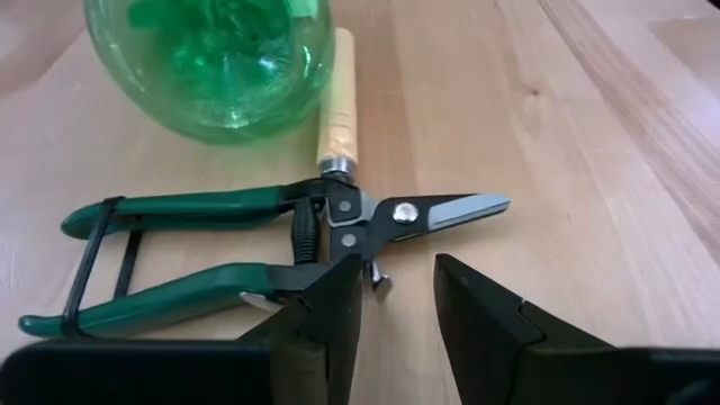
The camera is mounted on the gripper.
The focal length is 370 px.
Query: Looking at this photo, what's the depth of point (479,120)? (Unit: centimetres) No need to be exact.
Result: The depth is 18 centimetres.
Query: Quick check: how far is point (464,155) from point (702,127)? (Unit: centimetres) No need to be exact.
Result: approx 11 centimetres
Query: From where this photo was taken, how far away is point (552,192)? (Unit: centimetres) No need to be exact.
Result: I'd estimate 15 centimetres.
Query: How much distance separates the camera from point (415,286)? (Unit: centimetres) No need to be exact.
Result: That's 13 centimetres.
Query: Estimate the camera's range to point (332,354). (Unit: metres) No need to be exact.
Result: About 0.06 metres from the camera.
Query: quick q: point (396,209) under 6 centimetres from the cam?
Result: No
